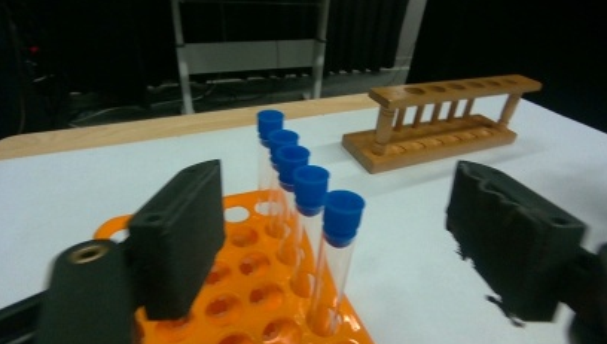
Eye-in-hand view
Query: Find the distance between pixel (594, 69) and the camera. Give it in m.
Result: Looks like 0.883 meters.
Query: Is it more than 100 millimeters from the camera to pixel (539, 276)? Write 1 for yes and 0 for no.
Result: 0
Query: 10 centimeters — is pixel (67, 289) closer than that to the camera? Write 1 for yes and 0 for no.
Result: 1
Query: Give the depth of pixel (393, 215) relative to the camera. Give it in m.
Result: Pixel (393, 215) sits about 0.303 meters away.
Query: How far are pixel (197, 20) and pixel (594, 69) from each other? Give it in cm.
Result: Straight line: 174.8 centimeters.
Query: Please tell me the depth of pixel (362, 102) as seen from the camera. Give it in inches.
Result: The depth is 22.7 inches.
